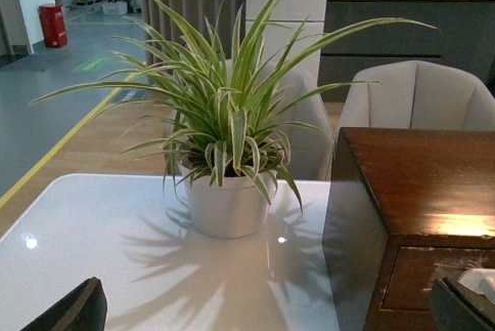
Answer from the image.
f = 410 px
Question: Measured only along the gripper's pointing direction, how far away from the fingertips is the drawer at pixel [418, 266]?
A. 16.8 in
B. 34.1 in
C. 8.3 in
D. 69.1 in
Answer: C

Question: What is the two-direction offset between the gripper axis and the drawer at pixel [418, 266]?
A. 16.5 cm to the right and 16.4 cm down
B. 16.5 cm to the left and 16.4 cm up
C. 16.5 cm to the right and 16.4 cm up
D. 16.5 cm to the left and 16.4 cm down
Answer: A

